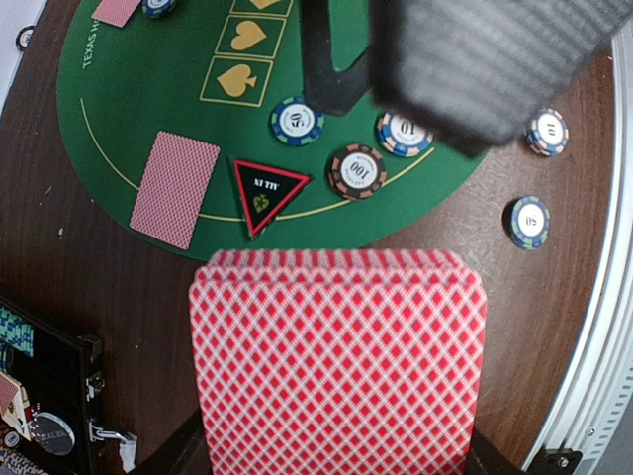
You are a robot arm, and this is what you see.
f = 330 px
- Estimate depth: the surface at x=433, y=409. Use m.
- I'd say 0.063 m.
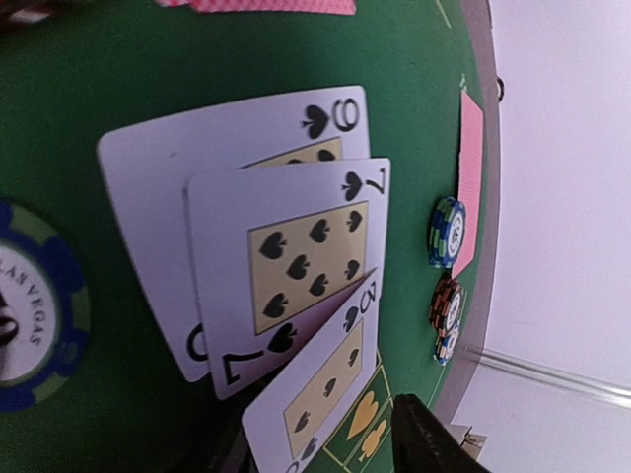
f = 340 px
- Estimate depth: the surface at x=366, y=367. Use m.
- I'd say 0.151 m.
